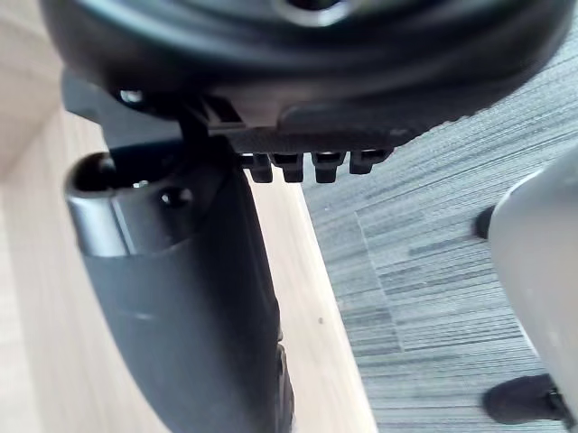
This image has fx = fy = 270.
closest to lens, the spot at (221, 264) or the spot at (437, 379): spot at (221, 264)
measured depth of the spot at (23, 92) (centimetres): 30.0
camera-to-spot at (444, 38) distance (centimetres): 3.9
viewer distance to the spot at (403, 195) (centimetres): 57.1
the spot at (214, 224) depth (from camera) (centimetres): 5.4
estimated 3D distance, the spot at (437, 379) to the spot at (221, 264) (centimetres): 64.3
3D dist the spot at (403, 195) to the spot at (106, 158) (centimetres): 58.3
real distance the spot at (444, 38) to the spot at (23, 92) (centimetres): 43.7
